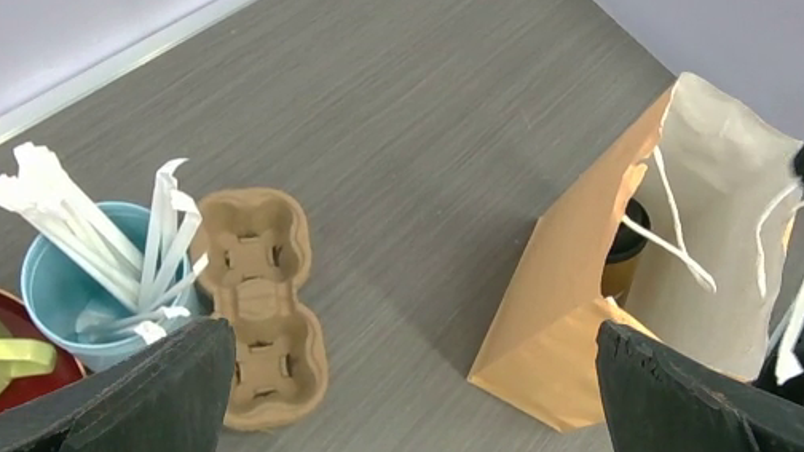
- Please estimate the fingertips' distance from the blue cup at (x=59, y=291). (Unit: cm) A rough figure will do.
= 40
